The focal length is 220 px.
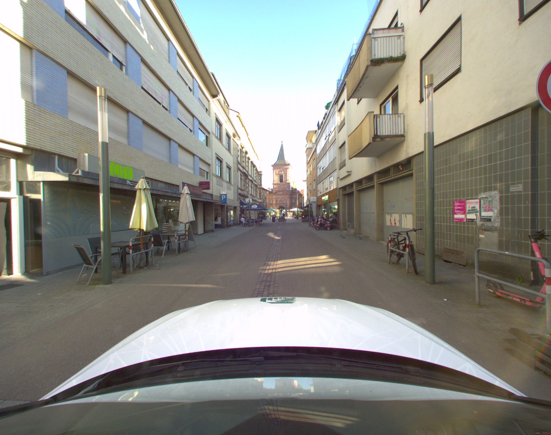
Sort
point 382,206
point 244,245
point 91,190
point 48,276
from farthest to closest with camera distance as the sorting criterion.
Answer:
1. point 382,206
2. point 244,245
3. point 91,190
4. point 48,276

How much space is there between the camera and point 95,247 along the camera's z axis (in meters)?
5.87

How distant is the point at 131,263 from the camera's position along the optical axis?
6.79 metres

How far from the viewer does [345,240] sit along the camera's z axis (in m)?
12.3

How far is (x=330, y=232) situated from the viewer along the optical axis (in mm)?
17099

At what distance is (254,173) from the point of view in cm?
4918

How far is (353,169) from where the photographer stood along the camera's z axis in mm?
15016

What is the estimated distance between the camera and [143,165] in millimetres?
9684

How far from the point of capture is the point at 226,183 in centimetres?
2438

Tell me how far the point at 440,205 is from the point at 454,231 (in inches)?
38.0

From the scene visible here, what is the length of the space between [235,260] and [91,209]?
16.3 ft

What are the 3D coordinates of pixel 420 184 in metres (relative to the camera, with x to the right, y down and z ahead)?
(5.32, -1.18, 7.94)

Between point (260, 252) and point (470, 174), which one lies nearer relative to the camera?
point (470, 174)

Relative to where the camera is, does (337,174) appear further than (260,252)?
Yes

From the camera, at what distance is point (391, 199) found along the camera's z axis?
35.8 feet

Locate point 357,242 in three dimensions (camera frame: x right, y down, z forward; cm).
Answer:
(431, 128, 1136)

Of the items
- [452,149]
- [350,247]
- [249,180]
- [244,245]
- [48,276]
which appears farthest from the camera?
[249,180]

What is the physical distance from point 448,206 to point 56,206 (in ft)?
37.0

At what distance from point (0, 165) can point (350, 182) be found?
16270mm

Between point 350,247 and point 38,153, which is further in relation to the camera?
point 350,247

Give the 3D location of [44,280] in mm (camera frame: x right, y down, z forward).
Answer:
(-5512, 1486, 5173)

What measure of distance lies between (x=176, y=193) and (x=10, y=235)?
7.62 metres

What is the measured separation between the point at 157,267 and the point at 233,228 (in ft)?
55.2
